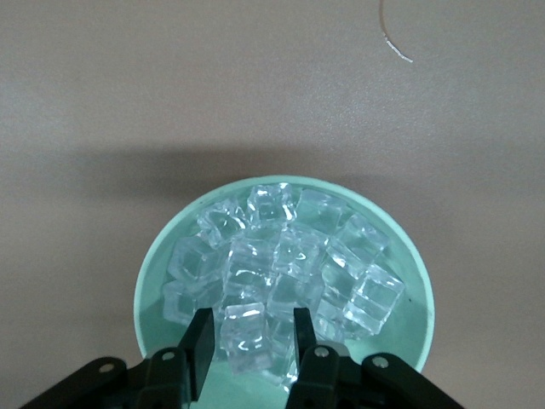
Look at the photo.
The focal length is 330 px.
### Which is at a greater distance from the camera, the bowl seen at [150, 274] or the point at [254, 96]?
The point at [254, 96].

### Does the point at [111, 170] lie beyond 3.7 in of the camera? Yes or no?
Yes.

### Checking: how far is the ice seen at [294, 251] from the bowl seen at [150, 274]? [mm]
67 mm.

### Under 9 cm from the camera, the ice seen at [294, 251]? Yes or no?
No.

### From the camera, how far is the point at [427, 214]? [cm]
18.8 cm.

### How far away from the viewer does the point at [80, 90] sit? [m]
0.183 m.

